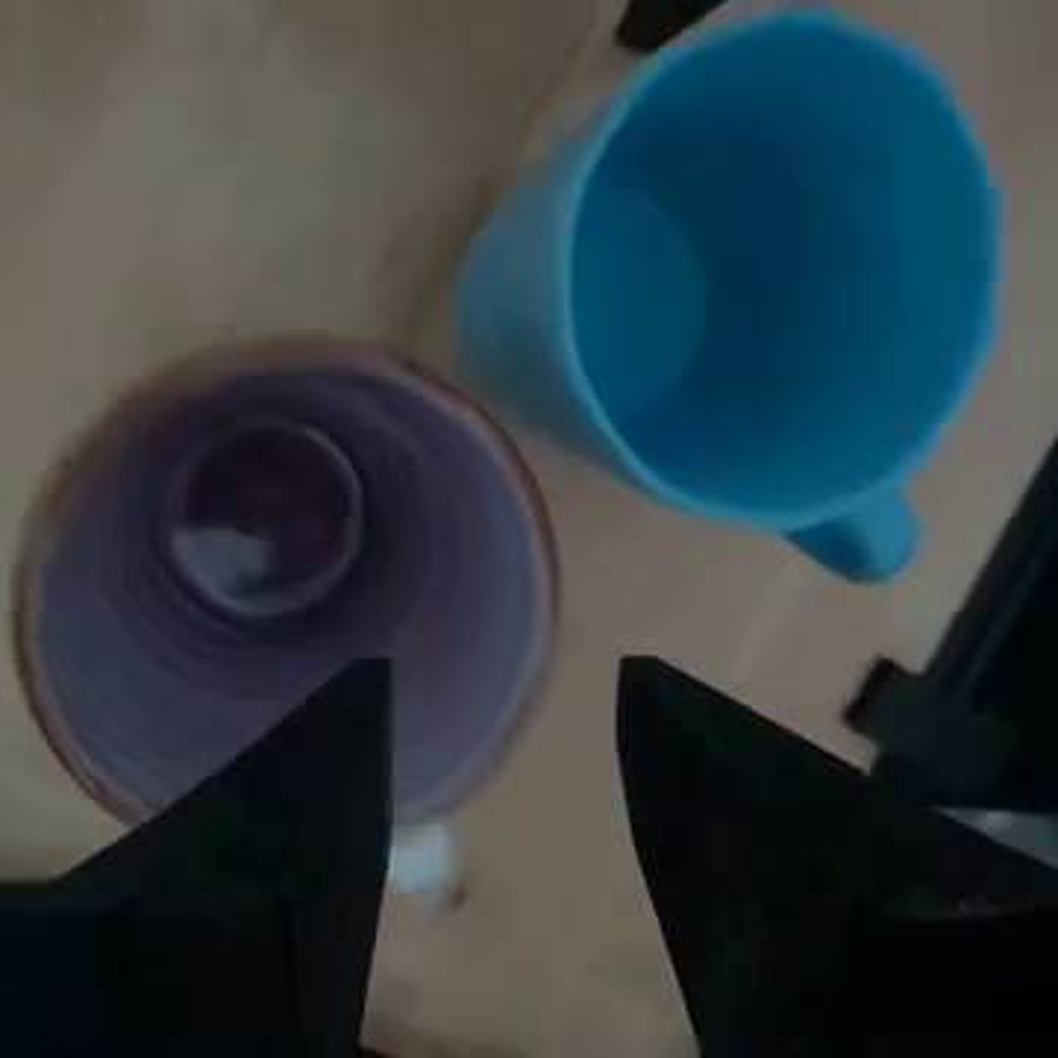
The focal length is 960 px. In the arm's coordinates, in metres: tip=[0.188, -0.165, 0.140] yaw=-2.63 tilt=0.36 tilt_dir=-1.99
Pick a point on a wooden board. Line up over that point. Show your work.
Wooden board: at (145, 177)
Where the gripper would land: (306, 534)
Offset right in the image ≈ -0.037 m
Offset up in the image ≈ 0.089 m
Image right, in the arm's axes = (cos(yaw), sin(yaw)) = (cos(-2.63), sin(-2.63)) = (-0.872, -0.490)
Image up, in the arm's axes = (-sin(yaw), cos(yaw)) = (0.490, -0.872)
Move = offset right × image right + offset up × image up = -0.037 × (-0.872, -0.490) + 0.089 × (0.490, -0.872) = (0.076, -0.059) m
New position = tip + move = (0.188, -0.165) + (0.076, -0.059) = (0.264, -0.224) m
Distance to move = √(0.076² + (-0.059)²) = 0.096 m
Lined up already (within 0.02 m)? 0.096 ≥ 0.02, so no
